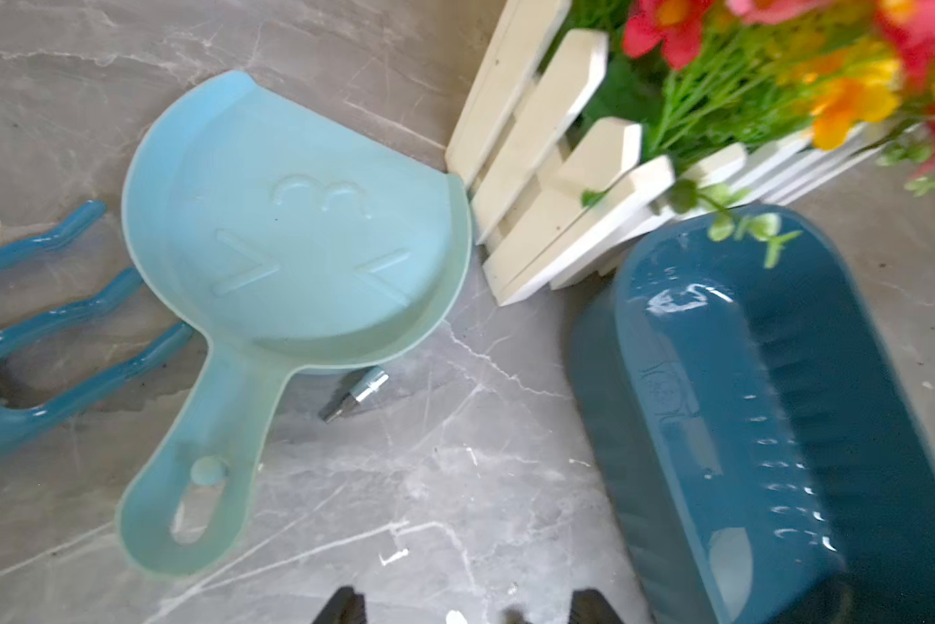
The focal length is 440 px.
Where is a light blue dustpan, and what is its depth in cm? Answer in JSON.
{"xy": [301, 237], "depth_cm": 21.7}
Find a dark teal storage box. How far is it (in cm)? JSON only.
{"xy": [799, 552], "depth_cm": 27.1}
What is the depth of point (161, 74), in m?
0.22
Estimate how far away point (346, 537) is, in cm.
19.7
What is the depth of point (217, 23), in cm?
23.1
